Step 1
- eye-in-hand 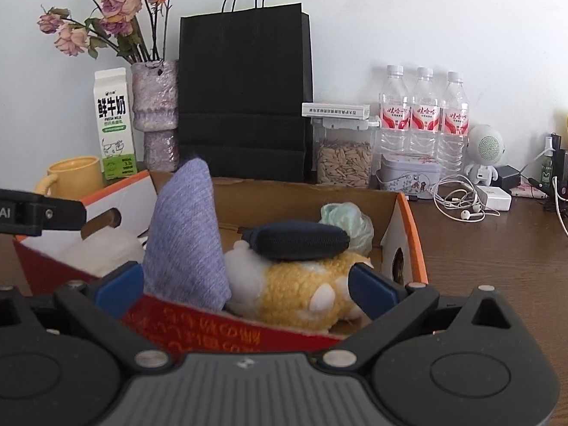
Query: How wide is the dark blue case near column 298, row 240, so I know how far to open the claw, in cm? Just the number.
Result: 3.2
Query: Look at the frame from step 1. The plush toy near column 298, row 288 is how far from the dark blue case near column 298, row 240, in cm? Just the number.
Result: 3.9
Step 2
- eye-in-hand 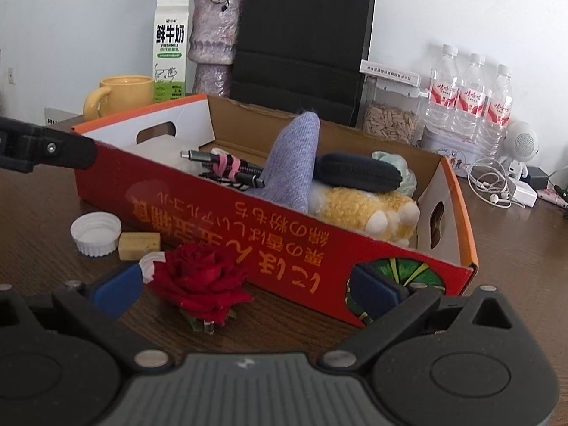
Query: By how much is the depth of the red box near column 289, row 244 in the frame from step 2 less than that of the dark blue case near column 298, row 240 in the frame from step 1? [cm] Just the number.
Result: 4.1
